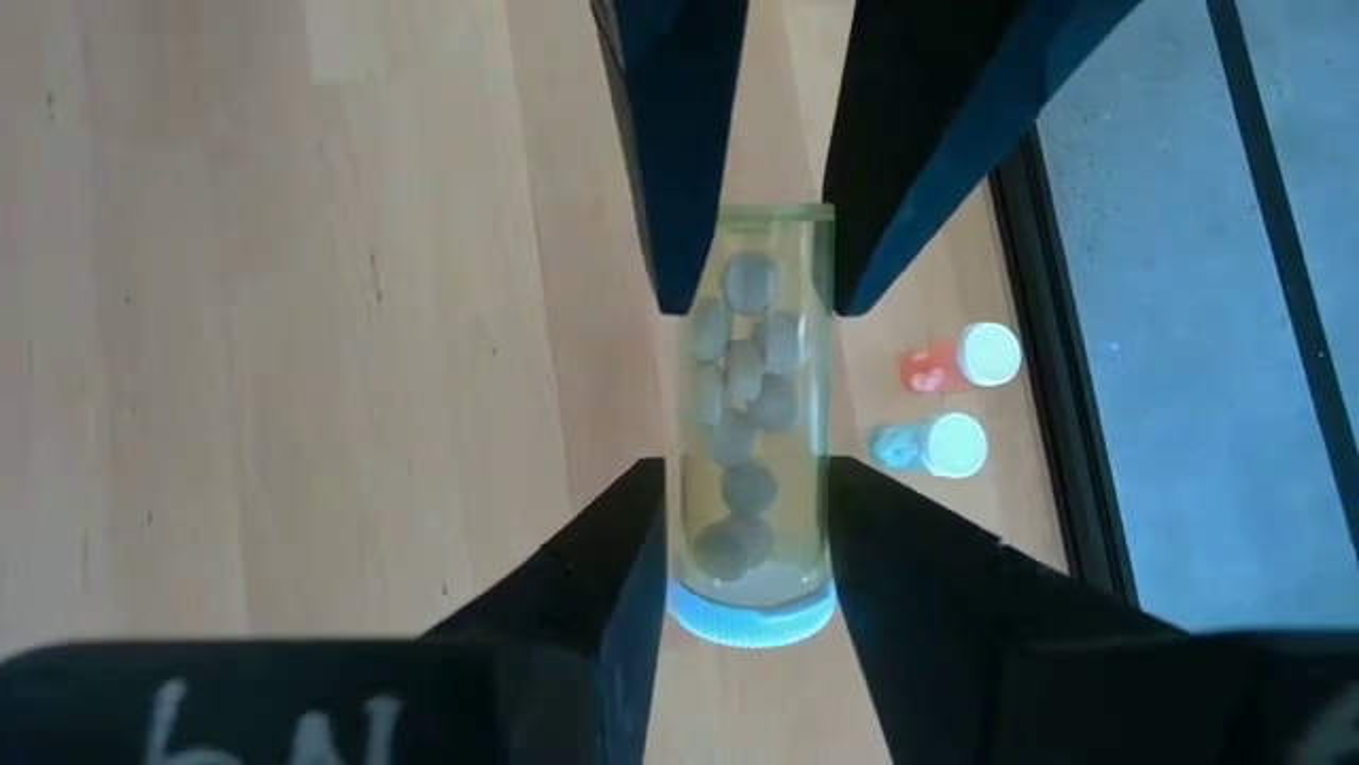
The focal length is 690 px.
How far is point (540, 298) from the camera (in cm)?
31.8
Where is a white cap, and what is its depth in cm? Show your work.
Pixel: (988, 343)
Endpoints: (958, 354), (1020, 354)
Size in the image = 1020 - 958 = 62 px
Actual size: about 2.8 cm
Distance from the camera = focal length * actual size / size in the image = 690 * 2.8 / 62 = 31.2 cm
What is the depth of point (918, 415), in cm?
33.7
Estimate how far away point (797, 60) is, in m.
0.362
